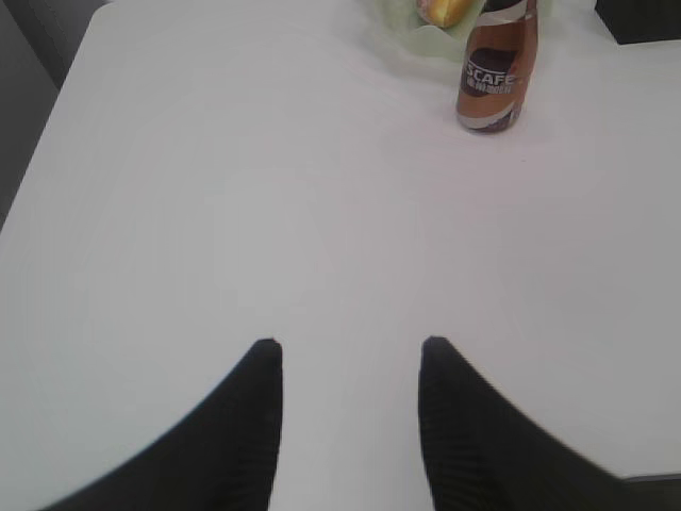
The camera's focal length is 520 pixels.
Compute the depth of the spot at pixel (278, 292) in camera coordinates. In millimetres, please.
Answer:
391 millimetres
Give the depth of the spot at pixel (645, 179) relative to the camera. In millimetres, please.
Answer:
440 millimetres
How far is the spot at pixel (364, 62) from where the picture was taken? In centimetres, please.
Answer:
55.3 centimetres
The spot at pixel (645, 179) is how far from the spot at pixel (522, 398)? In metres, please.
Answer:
0.229 metres
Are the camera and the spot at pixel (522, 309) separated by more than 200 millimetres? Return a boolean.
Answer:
true
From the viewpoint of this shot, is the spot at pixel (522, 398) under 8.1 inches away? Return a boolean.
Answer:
false
